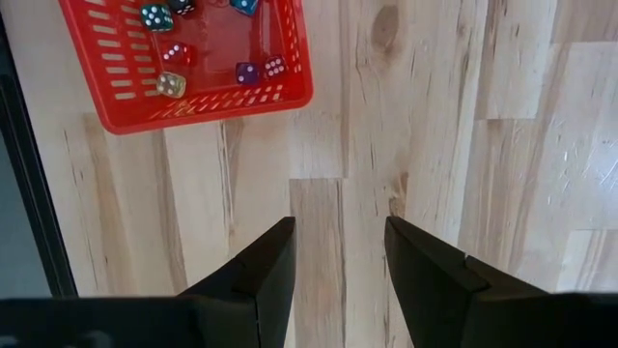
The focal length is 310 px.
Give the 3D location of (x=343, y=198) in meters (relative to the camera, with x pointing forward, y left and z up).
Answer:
(0.239, -0.021, -0.019)

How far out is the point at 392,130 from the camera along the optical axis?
22.4 cm

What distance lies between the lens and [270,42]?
0.669 ft

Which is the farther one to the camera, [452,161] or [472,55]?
[452,161]

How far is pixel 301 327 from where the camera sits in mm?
273

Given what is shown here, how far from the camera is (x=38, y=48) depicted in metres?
0.209

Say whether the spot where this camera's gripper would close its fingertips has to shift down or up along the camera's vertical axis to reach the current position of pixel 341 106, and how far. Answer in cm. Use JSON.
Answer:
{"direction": "up", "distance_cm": 6.5}

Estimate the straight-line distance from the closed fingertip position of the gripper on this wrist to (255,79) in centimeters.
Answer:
13.2

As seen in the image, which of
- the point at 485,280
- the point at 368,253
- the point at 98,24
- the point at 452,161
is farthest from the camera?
the point at 368,253

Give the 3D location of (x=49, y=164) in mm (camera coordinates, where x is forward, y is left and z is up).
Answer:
(232, 198, 7)

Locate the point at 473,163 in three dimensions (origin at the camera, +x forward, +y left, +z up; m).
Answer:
(0.231, -0.117, 0.007)

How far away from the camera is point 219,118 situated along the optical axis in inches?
6.54

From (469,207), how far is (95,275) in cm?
30.9

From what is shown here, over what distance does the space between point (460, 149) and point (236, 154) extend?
16.3 centimetres

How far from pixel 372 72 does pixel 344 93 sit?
0.075 feet

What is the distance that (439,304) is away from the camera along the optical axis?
0.069 metres

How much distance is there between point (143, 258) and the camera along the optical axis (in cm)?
25.5

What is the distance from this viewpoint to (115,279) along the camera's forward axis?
0.261 m

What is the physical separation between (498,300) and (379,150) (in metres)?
0.182

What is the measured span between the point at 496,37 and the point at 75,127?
299 mm

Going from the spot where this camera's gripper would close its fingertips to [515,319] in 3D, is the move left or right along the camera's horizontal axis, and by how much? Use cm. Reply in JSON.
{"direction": "right", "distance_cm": 1.9}

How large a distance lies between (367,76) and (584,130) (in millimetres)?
162

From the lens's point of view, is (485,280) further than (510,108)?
No

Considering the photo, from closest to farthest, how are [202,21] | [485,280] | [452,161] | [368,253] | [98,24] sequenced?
[485,280] < [98,24] < [202,21] < [452,161] < [368,253]

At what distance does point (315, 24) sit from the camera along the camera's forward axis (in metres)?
0.205

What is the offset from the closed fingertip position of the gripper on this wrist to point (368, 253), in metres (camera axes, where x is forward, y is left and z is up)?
(0.143, -0.032, -0.046)
